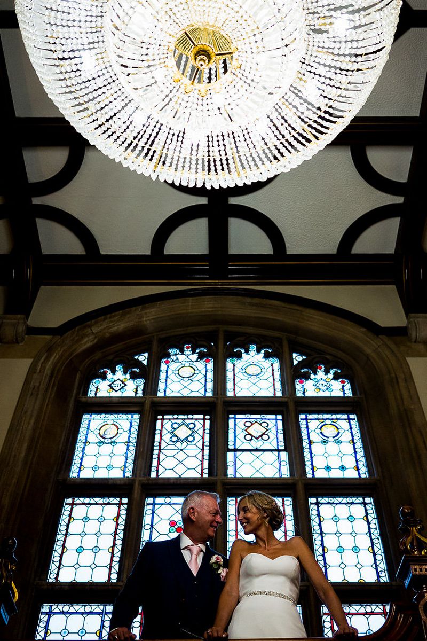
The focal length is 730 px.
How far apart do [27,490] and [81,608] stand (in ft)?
3.23

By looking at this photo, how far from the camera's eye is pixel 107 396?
22.2ft

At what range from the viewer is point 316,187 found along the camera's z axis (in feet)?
23.3

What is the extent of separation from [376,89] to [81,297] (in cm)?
342

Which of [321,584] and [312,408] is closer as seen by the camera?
[321,584]

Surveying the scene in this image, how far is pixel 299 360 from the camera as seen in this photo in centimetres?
712

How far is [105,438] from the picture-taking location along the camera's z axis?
6391 mm

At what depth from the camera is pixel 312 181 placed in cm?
707

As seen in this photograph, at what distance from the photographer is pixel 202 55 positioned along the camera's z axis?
3.95m

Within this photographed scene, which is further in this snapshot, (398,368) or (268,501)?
(398,368)

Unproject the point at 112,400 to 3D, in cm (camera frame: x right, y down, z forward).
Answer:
(-91, 72, 666)

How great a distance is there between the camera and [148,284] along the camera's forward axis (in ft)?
24.7

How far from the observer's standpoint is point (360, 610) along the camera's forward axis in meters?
5.25

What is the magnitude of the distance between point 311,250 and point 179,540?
4.30 metres

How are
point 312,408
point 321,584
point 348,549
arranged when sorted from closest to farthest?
point 321,584 → point 348,549 → point 312,408

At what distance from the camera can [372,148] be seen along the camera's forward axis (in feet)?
22.3

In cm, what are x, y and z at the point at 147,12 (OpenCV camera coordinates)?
(-33, -156, 371)

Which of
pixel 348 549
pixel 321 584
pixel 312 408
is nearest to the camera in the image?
pixel 321 584

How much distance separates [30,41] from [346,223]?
4.22 metres

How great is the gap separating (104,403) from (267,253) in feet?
7.56

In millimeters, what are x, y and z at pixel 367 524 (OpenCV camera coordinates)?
(1215, 1607, 5797)

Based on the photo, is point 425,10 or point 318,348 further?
point 318,348

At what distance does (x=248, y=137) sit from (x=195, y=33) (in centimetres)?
62
